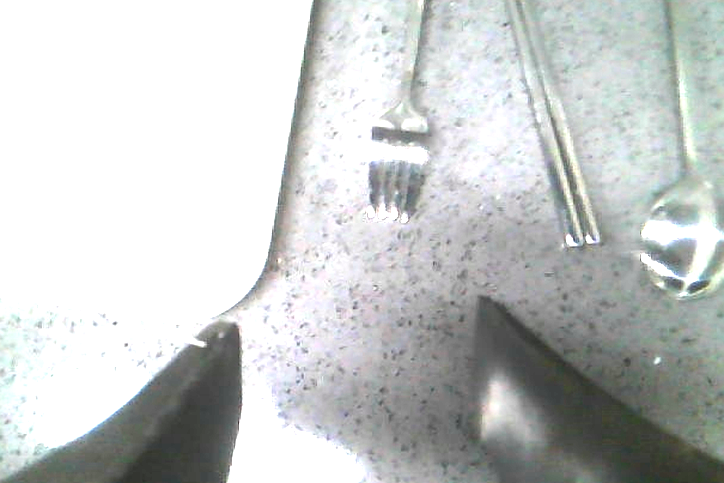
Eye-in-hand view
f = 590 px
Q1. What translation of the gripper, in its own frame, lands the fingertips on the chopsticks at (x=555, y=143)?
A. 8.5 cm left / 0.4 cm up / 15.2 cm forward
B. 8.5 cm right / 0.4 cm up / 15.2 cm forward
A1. B. 8.5 cm right / 0.4 cm up / 15.2 cm forward

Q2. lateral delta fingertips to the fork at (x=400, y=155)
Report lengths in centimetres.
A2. 1.8 cm right

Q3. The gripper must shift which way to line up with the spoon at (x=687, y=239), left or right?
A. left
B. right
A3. B. right

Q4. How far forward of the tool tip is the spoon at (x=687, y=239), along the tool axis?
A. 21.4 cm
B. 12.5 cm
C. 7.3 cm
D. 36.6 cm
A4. B. 12.5 cm

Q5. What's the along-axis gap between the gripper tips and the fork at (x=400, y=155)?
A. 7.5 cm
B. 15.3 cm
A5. B. 15.3 cm

